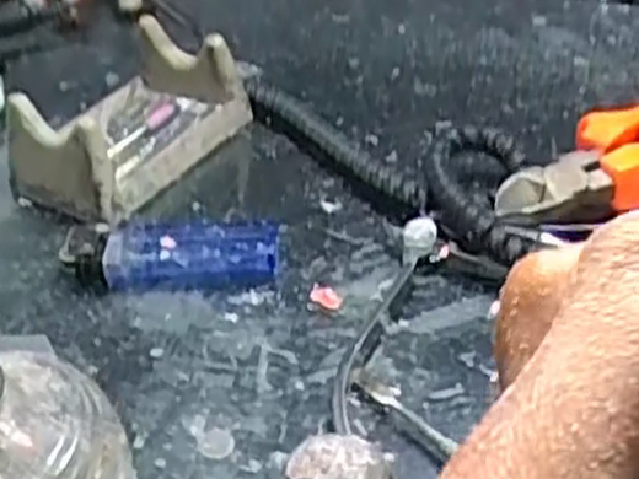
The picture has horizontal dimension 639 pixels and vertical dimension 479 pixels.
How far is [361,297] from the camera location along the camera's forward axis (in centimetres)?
35.5

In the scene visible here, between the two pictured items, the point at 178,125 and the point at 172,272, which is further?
the point at 178,125

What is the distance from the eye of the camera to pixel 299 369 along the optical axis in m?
0.332

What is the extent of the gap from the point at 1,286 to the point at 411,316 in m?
0.159

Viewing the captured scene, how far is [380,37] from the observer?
0.526 metres

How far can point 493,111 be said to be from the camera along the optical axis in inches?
17.83

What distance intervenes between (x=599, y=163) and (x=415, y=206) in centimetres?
7.2

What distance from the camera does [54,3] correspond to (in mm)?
564

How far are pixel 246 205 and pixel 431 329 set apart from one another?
10.8cm

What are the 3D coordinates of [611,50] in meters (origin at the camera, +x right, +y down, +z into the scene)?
(0.146, -0.095, 0.489)

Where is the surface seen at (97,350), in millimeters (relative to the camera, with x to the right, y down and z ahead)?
(-78, 39, 347)

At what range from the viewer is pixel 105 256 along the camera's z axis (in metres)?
0.369

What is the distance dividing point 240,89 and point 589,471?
0.365m

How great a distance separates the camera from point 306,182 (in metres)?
0.419

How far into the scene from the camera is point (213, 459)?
0.993 feet

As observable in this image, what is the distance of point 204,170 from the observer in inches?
17.06

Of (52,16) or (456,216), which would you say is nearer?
(456,216)

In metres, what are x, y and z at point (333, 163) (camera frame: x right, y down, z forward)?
(0.006, -0.032, 0.418)

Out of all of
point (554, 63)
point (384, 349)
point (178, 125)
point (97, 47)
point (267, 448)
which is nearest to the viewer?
point (267, 448)

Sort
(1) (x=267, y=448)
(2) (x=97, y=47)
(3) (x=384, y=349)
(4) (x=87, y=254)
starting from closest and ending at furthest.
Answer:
(1) (x=267, y=448) < (3) (x=384, y=349) < (4) (x=87, y=254) < (2) (x=97, y=47)

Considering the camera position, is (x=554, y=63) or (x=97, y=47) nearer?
(x=554, y=63)

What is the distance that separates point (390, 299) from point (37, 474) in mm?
148
